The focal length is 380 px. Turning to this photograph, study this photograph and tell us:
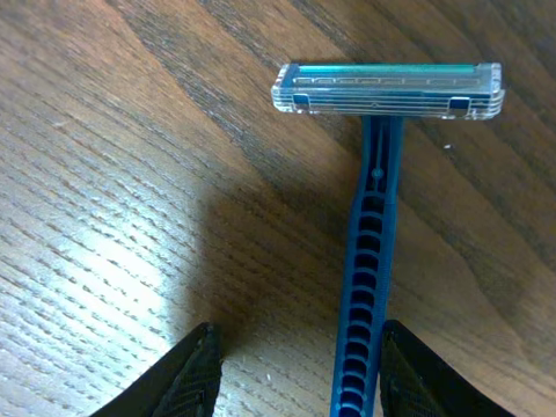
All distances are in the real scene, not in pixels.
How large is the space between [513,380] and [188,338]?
94 mm

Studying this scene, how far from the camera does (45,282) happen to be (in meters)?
0.094

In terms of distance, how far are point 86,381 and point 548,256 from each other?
5.08 inches

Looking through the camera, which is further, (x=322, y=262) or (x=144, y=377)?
(x=322, y=262)

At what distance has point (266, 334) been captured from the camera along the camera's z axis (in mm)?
100

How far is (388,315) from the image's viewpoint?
0.101 meters

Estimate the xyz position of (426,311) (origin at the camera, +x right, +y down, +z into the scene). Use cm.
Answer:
(4.1, 2.8, 10.1)

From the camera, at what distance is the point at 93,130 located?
0.089 meters

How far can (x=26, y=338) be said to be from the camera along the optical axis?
0.096m

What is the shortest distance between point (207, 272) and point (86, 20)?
65mm

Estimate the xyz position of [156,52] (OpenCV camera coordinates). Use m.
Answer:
(-0.028, -0.036, 0.087)

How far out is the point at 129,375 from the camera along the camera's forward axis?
0.327ft

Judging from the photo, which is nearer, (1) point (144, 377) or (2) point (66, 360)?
(1) point (144, 377)

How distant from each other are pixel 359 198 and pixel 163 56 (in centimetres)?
5.7

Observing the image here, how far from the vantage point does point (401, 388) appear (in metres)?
0.063

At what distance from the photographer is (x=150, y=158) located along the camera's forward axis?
0.091 meters

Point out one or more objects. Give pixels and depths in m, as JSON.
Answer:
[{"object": "blue disposable razor", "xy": [375, 197], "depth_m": 0.090}]
